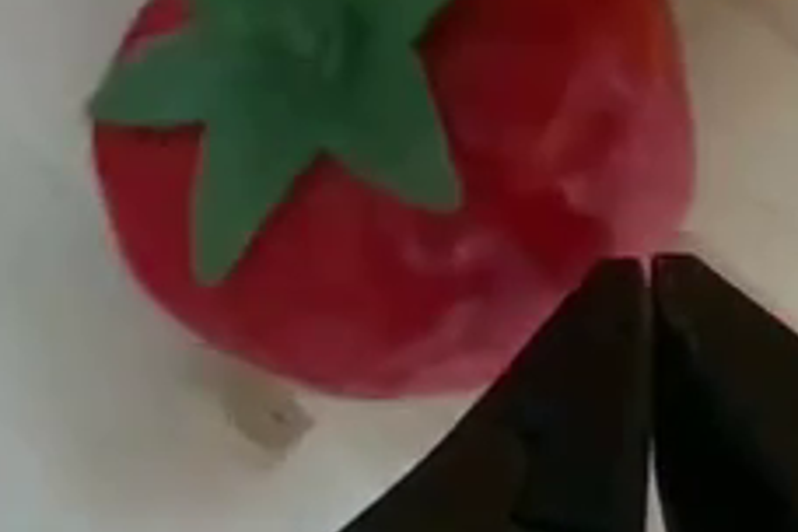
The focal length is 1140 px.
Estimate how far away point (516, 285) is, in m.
0.111
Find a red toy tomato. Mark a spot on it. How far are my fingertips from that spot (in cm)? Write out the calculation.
Where the fingertips would meet: pixel (673, 321), depth ≈ 10.9 cm
Red toy tomato: pixel (393, 99), depth ≈ 10.6 cm
Ahead = object depth − fingertip depth = 10.6 − 10.9 = -0.3 cm
Right of the fingertips ≈ -2.6 cm
Down from the fingertips ≈ -2.1 cm
Straight-line distance = √(ahead² + right² + down²) = √((-0.3)² + (-2.6)² + (-2.1)²) = 3.4 cm
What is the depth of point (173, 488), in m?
0.165
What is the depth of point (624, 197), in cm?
11.7
